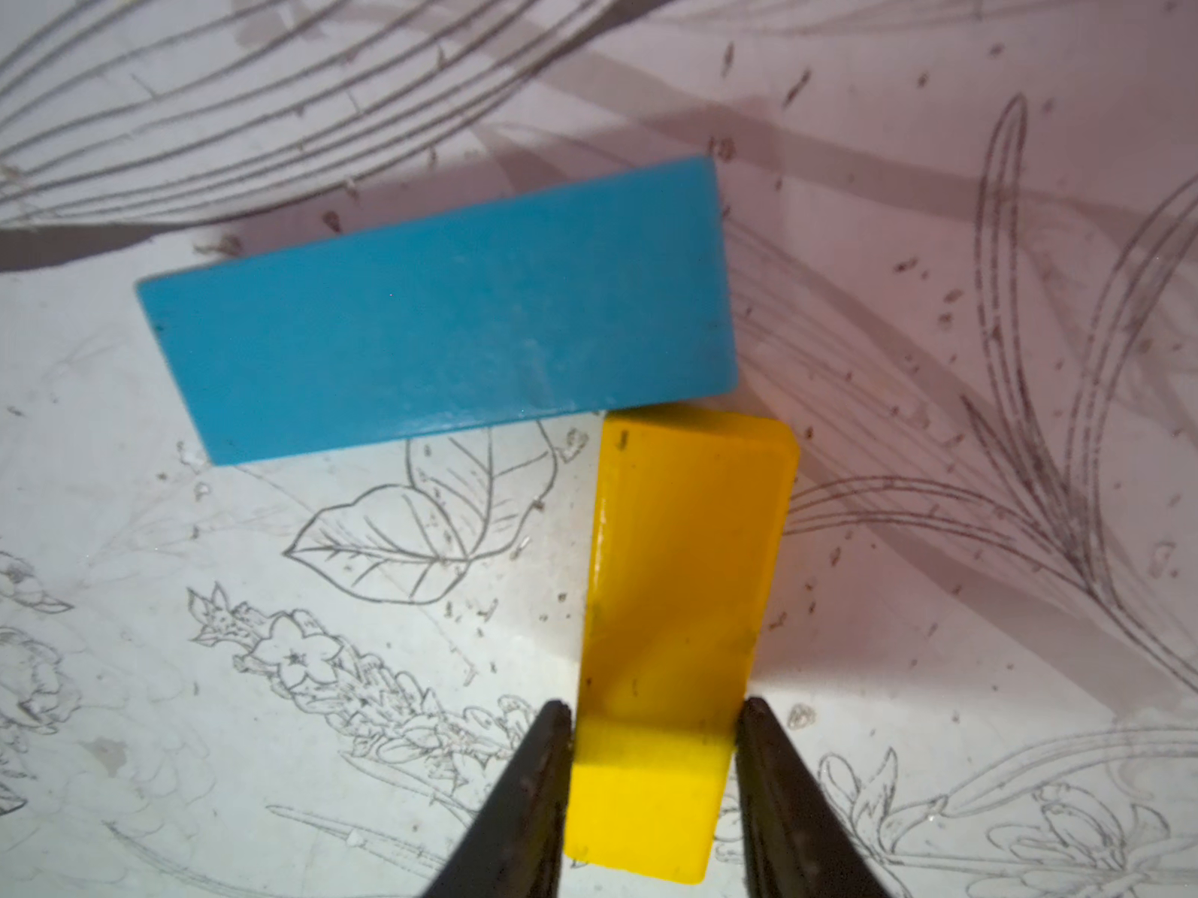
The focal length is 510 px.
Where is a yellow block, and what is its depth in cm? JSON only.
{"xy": [685, 563], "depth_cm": 8.3}
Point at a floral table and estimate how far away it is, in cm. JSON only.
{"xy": [1037, 389], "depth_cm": 8.5}
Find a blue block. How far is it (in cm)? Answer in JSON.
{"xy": [435, 312], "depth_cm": 7.6}
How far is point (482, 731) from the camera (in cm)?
11.9
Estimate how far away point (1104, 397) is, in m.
0.09
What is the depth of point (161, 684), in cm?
12.5
